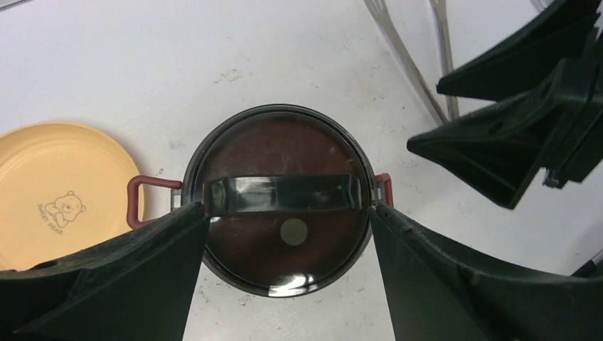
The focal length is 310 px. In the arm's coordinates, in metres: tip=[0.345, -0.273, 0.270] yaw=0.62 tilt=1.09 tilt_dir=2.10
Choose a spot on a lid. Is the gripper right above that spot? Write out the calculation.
Lid: at (281, 252)
Where the gripper would land: (281, 214)
Error right in the image: about 0.005 m
Error up in the image: about -0.026 m
Image right, in the arm's axes = (cos(yaw), sin(yaw)) = (cos(0.62), sin(0.62)) = (0.814, 0.581)
Image up, in the arm's axes = (-sin(yaw), cos(yaw)) = (-0.581, 0.814)
Move = error right * image right + error up * image up = 0.005 * (0.814, 0.581) + (-0.026) * (-0.581, 0.814) = (0.019, -0.018) m
Goal = tip + move = (0.345, -0.273) + (0.019, -0.018) = (0.364, -0.291) m
Distance to move = sqrt(0.019^2 + (-0.018)^2) = 0.026 m
Lined up (within 0.02 m)? 0.026 >= 0.02, so no
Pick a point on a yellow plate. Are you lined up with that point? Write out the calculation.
Yellow plate: at (67, 170)
Where the gripper would land: (281, 214)
Error right in the image: about -0.240 m
Error up in the image: about 0.061 m
Image right, in the arm's axes = (cos(yaw), sin(yaw)) = (cos(0.62), sin(0.62)) = (0.814, 0.581)
Image up, in the arm's axes = (-sin(yaw), cos(yaw)) = (-0.581, 0.814)
Move = error right * image right + error up * image up = -0.240 * (0.814, 0.581) + 0.061 * (-0.581, 0.814) = (-0.231, -0.090) m
Goal = tip + move = (0.345, -0.273) + (-0.231, -0.090) = (0.114, -0.363) m
Distance to move = sqrt((-0.231)^2 + (-0.090)^2) = 0.248 m
Lined up (within 0.02 m)? 0.248 >= 0.02, so no
